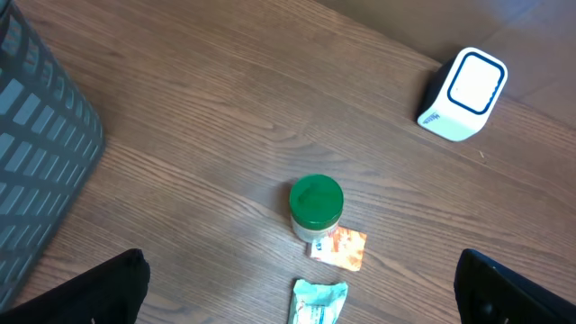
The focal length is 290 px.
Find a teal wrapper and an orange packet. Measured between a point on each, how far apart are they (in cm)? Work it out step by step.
Teal wrapper: pixel (319, 300), depth ≈ 38.8 cm
Orange packet: pixel (337, 250), depth ≈ 40.4 cm
Offset across the image ≈ 6.7 cm
Depth offset = 40.4 − 38.8 = 1.6 cm
Total distance = √(offset across the image² + depth offset²) = √(6.7² + 1.6²) = 6.9 cm
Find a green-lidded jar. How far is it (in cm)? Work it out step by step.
Location: (317, 194)
Edges: (316, 175), (316, 238)
Size in the image = 238 − 175 = 63 px
Actual size ≈ 8.2 cm
Depth = focal length × actual size ÷ size in the image = 290 × 8.2 ÷ 63 = 37.7 cm
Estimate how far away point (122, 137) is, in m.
0.42
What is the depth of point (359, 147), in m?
0.48
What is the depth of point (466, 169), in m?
0.50
